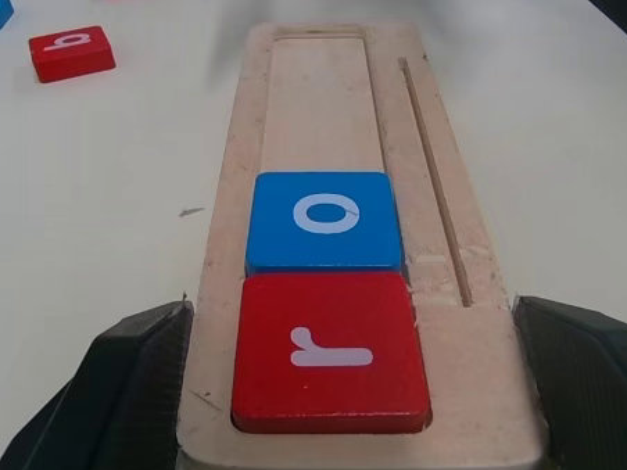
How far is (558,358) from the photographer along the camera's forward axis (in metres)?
0.088

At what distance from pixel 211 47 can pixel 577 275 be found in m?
0.169

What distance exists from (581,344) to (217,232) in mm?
74

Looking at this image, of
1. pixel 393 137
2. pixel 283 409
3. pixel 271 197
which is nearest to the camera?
pixel 283 409

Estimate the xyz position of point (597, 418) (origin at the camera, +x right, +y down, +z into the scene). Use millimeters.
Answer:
(41, 27, 77)

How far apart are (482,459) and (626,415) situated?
20 mm

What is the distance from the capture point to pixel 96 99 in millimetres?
195

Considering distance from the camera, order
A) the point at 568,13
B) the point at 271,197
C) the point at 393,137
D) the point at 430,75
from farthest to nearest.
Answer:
the point at 568,13 > the point at 430,75 > the point at 393,137 > the point at 271,197

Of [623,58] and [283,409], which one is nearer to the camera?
[283,409]

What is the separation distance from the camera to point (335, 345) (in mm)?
87

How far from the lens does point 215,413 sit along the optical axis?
83 millimetres

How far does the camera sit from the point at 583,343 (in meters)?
0.083

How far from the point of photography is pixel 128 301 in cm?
11.9

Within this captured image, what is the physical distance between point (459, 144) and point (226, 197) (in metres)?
0.073

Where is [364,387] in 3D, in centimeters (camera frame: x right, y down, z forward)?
(0.8, 2.3, 8.0)

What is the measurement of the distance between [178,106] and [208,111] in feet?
0.038

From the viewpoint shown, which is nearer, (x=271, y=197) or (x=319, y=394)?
(x=319, y=394)

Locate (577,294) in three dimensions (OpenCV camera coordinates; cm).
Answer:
(5.5, 1.3, 11.4)

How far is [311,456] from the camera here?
7.7cm

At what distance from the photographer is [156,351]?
79mm

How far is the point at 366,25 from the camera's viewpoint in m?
0.200

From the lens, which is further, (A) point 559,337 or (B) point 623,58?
(B) point 623,58

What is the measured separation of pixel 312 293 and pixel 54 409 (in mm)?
45
